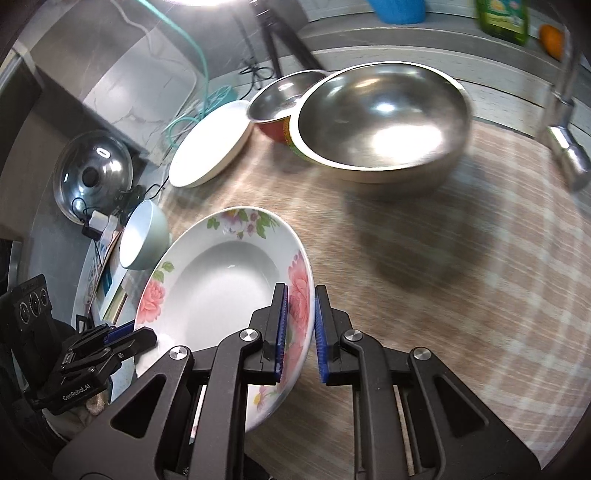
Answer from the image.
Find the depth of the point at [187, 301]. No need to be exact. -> 7 in
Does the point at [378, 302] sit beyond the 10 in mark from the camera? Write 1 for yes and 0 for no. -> 0
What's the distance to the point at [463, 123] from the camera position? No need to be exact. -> 5 in
